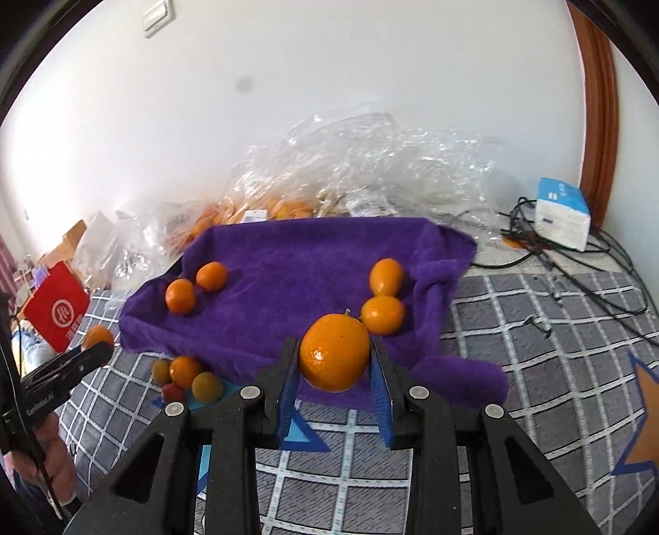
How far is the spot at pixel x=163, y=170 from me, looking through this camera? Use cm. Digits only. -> 45.4
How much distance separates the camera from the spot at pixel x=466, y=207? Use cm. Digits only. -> 32.3
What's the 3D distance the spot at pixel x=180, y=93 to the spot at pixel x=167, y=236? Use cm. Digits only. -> 30.2
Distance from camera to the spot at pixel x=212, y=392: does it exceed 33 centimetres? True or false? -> false
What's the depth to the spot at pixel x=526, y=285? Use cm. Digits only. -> 20.5
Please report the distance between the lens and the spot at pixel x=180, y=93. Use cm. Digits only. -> 33.4
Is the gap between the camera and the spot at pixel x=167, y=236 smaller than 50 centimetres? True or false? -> true
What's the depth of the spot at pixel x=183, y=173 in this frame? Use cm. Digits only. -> 45.5
